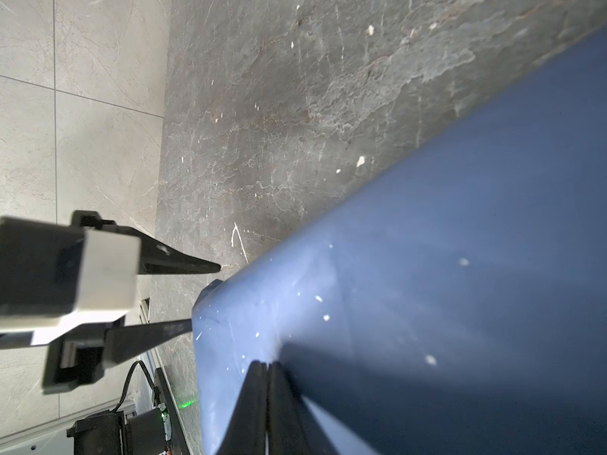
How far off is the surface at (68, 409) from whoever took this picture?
0.573 metres
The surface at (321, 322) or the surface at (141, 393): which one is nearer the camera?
the surface at (321, 322)
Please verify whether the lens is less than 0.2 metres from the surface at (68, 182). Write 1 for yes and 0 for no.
0
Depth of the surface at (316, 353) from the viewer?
0.085 metres
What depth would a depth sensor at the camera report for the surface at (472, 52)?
0.118 metres
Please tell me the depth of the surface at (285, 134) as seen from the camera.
0.204 metres
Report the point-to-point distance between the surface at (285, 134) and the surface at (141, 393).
0.624 metres
